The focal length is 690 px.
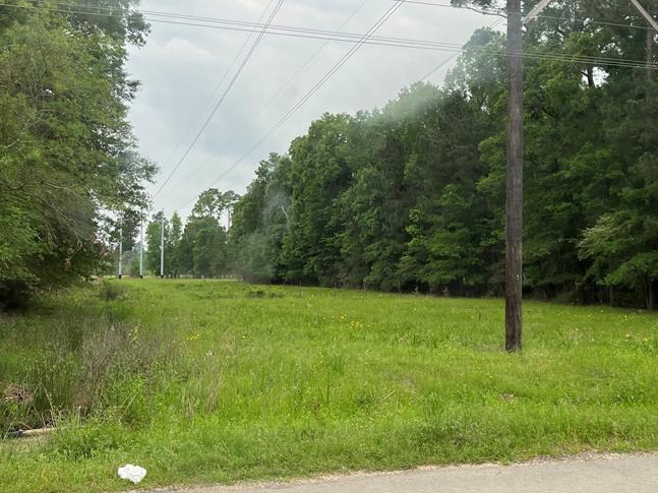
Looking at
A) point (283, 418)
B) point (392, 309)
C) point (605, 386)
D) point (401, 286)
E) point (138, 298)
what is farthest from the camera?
point (401, 286)

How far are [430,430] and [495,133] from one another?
146 ft

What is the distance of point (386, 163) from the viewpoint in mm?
66902

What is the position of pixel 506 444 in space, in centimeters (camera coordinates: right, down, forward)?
(174, 192, 684)

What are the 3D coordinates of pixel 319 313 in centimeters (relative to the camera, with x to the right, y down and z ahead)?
(-33, 250, 2625)

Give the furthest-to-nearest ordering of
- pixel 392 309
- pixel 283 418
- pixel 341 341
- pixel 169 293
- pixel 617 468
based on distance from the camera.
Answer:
pixel 169 293 → pixel 392 309 → pixel 341 341 → pixel 283 418 → pixel 617 468

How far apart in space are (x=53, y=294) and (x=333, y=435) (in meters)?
23.2

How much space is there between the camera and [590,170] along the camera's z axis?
3753 cm

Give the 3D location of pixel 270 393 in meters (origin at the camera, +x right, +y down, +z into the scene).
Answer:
(-0.79, 1.97, 9.43)

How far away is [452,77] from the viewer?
58253 millimetres

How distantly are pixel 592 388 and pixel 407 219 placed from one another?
5368 cm

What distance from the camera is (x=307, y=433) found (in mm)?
7068

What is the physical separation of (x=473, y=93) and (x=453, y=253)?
13.7 m

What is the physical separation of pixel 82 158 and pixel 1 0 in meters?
4.14

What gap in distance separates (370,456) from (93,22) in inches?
828

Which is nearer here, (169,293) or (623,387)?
(623,387)

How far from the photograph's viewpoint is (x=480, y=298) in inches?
1946

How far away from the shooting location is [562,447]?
22.5ft

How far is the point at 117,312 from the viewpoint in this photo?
83.2ft

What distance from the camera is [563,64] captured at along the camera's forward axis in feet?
125

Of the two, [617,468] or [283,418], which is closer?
[617,468]

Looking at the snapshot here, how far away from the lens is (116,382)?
9.62m
